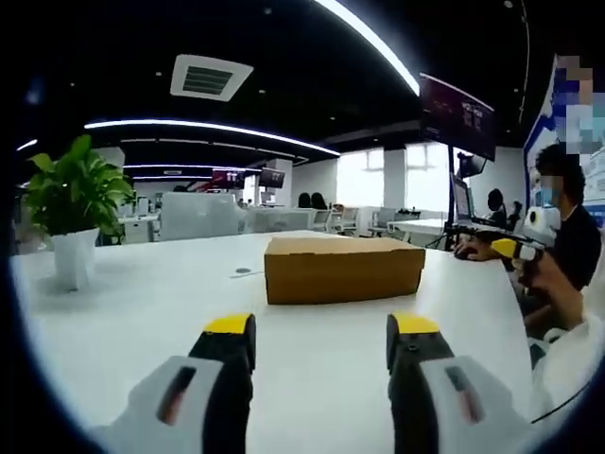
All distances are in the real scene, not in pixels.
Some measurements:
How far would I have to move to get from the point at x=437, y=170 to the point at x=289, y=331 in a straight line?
195.2 in
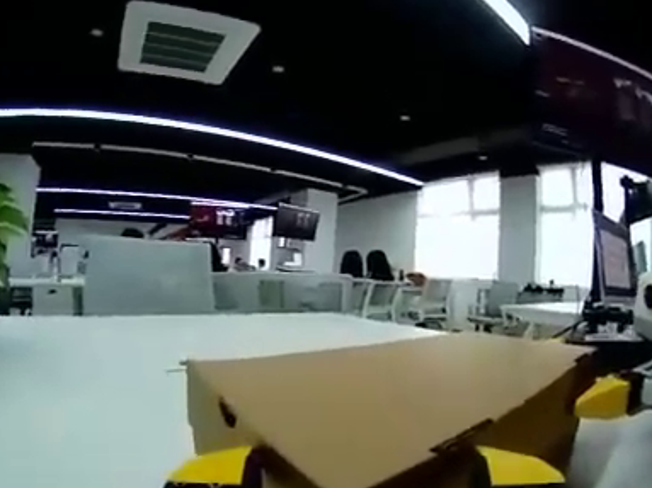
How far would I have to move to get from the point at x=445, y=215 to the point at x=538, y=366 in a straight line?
223.8 in
